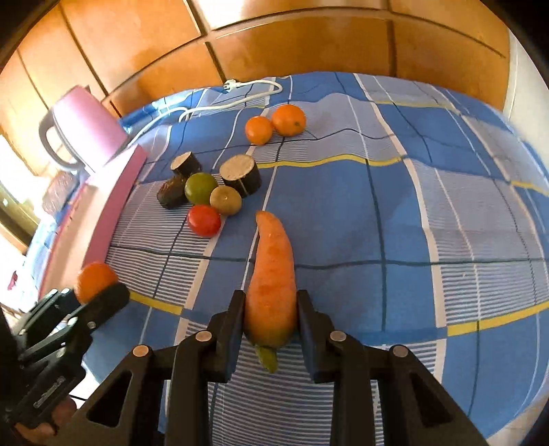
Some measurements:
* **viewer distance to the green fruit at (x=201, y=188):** 181 millimeters
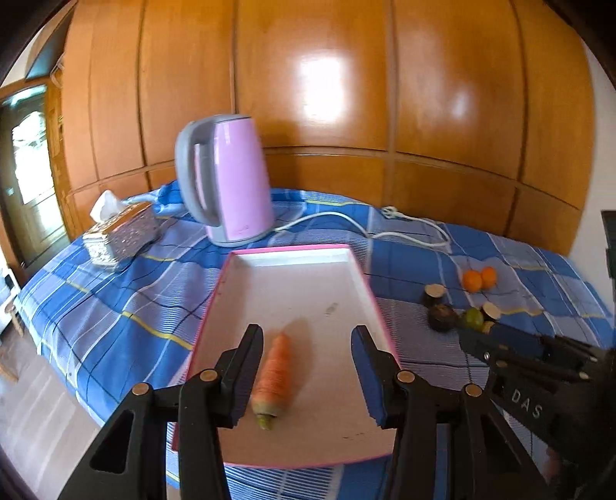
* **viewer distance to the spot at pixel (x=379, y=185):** 539 millimeters
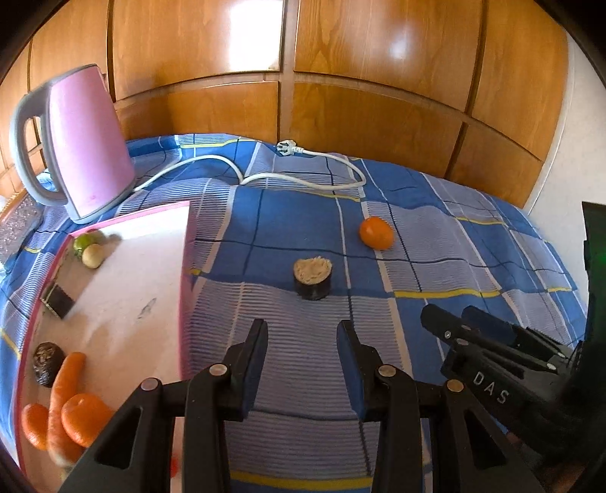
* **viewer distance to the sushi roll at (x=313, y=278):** 184 millimeters
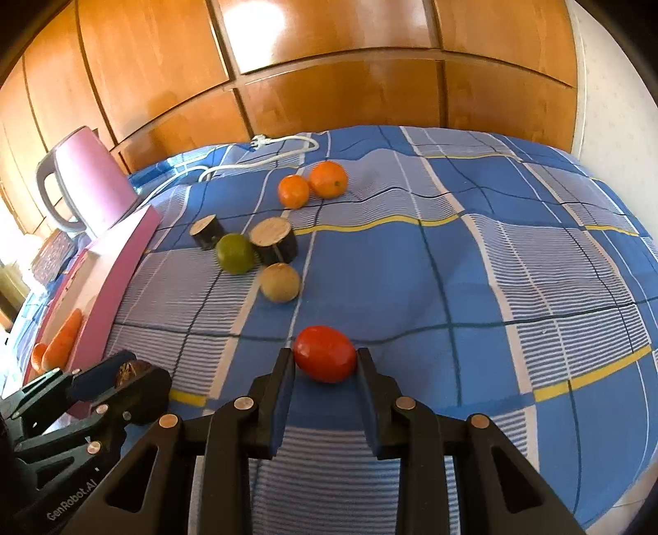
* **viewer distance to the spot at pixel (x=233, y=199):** 294 millimeters
